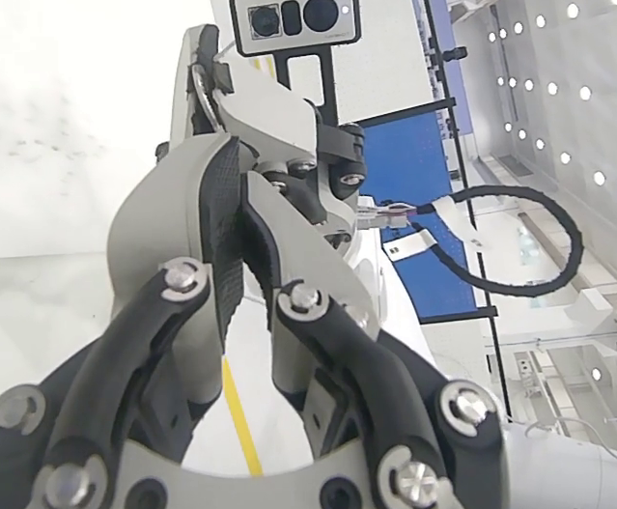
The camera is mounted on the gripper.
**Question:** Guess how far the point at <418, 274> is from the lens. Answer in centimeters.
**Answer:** Estimated at 332 cm.

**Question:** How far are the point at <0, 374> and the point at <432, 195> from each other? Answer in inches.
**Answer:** Roughly 122 in.

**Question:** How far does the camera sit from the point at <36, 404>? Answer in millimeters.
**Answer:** That's 74 mm.

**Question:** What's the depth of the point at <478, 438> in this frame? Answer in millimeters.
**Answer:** Maybe 78 mm.

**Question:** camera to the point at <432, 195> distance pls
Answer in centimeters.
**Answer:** 316 cm or so.

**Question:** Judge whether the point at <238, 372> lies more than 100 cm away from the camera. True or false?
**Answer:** true

